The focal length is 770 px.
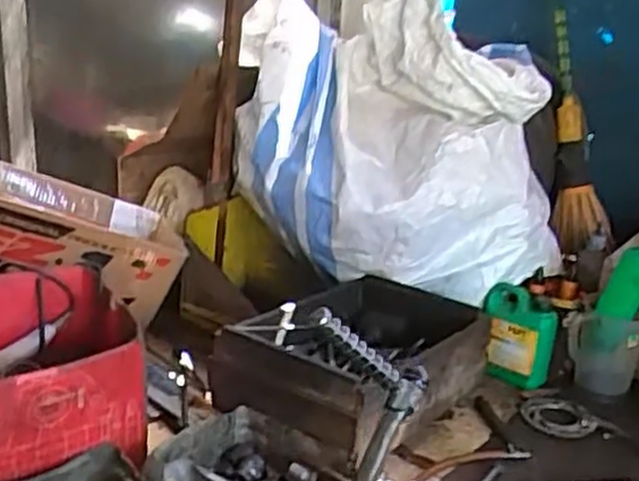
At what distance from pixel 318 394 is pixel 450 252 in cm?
47.5

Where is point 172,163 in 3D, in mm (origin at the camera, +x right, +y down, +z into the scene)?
(-327, -170, 1719)

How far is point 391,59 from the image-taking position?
1.440m

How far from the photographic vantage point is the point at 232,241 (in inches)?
68.05

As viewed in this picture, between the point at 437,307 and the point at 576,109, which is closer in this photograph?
the point at 437,307

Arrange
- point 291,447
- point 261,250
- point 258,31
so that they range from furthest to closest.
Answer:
point 261,250 > point 258,31 > point 291,447

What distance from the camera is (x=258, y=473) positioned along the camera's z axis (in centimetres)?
110.1

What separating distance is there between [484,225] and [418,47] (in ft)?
1.151

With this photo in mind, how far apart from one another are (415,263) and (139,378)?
1.986 ft

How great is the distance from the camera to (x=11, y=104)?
1469 millimetres

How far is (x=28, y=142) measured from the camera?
151.3 centimetres

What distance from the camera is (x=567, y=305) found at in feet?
4.776

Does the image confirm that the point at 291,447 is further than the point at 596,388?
No

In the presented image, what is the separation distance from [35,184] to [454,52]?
2.675ft

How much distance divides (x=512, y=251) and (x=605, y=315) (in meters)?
0.202

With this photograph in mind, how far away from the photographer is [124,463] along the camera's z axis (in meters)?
1.012

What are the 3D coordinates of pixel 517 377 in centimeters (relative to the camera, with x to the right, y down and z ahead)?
(37.0, 25.6, 144.5)

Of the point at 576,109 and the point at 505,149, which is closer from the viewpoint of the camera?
the point at 505,149

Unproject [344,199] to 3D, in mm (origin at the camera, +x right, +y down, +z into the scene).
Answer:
(45, -73, 1361)

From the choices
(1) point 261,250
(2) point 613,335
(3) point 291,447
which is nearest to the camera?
(3) point 291,447

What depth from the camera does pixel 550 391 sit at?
1479 mm

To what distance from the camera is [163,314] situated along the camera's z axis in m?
1.646

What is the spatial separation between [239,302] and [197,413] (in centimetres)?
30.7
